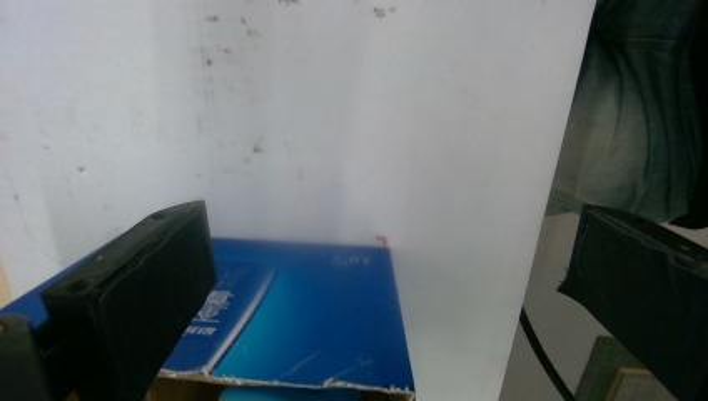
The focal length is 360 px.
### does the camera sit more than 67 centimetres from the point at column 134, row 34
Nope

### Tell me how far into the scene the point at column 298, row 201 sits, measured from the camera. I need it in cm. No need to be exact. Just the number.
32

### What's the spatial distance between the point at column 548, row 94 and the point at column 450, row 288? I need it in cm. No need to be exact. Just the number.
19

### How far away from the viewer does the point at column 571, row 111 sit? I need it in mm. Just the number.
409

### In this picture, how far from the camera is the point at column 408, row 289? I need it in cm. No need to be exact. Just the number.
35

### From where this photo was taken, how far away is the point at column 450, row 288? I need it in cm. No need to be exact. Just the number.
35

